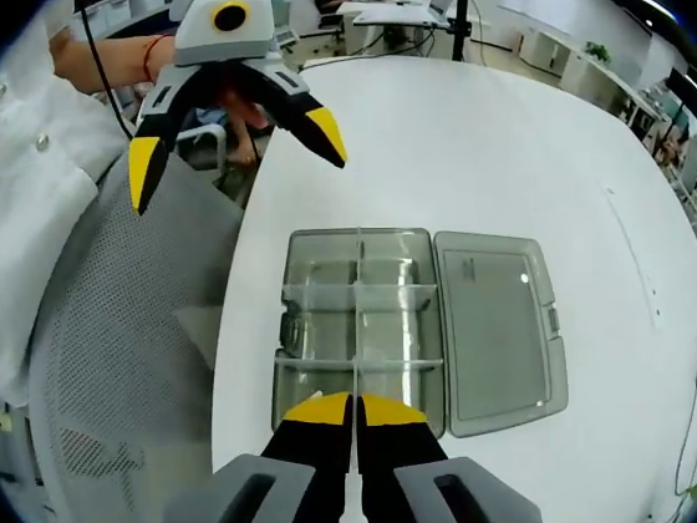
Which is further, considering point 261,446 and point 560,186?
point 560,186

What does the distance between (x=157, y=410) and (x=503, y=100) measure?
73.5 cm

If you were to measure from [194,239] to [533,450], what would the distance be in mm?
387

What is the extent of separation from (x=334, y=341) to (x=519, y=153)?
37.6 centimetres

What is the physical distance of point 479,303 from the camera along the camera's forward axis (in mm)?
193

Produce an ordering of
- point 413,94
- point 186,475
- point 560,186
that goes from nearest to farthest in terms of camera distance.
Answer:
point 186,475
point 560,186
point 413,94

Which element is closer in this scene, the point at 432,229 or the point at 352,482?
the point at 352,482

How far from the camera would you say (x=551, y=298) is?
18.2 cm

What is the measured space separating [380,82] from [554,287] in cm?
47.3

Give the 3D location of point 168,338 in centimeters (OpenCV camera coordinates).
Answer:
(-17.0, 6.9, 19.9)

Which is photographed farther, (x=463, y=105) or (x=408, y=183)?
(x=463, y=105)

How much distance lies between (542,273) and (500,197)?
0.396ft

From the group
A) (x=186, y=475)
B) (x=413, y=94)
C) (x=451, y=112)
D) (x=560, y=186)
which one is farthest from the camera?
(x=413, y=94)

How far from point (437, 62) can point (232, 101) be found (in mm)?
594

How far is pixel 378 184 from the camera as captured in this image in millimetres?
295

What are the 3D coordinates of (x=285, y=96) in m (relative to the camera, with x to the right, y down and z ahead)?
(-0.046, -0.120, 0.160)

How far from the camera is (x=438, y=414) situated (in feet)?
0.491

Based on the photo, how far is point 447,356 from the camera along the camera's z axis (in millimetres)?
164

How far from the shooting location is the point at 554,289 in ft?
0.707

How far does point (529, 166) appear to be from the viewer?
30.5cm

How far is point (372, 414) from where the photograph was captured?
86 mm

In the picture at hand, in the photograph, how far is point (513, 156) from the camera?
315 millimetres

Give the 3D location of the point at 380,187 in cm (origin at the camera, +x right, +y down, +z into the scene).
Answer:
(3.6, -8.5, 29.3)
